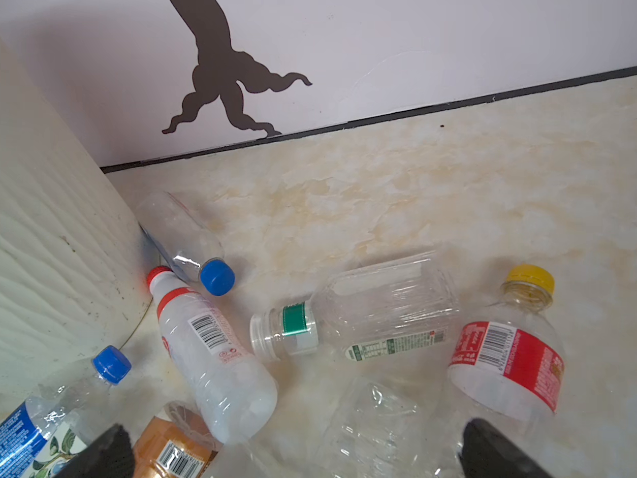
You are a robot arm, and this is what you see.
Q: Along the line the hand is pointing, how far ahead of the fingertips does the red cap lie? Reply in plain English.
A: 25.2 centimetres from the fingertips.
Q: how much to nudge the hand left or right for the red cap
Reply in plain English.
A: Should be 14.2 centimetres left.
